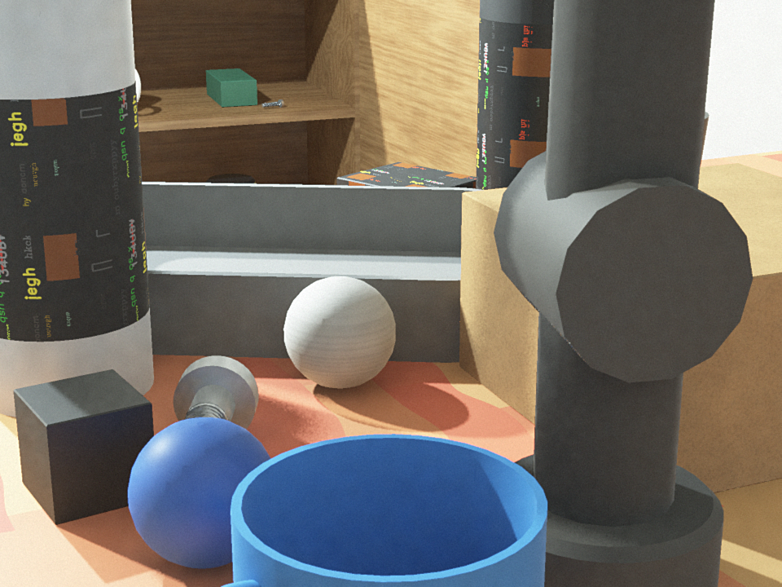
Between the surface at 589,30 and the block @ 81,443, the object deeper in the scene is the block @ 81,443.
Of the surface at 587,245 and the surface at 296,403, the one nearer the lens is the surface at 587,245.
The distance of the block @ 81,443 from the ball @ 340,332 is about 15.4 centimeters.
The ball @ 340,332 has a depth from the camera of 64.2 centimeters.
